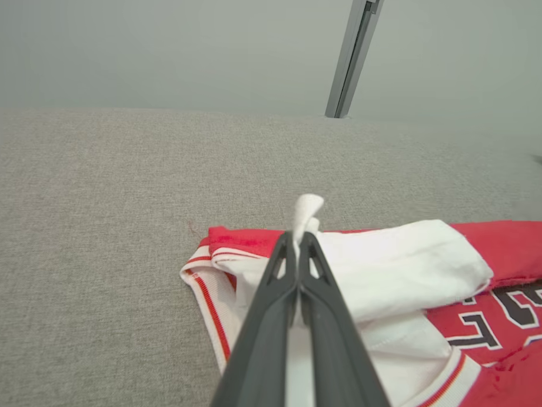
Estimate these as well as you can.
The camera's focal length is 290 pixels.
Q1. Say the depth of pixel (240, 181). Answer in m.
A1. 0.269 m

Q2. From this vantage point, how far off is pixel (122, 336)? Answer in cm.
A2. 16.1 cm

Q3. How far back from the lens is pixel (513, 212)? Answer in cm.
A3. 27.8 cm

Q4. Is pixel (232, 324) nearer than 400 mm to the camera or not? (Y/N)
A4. Y

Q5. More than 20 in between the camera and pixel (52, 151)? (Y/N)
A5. N

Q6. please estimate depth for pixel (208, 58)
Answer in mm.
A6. 613 mm

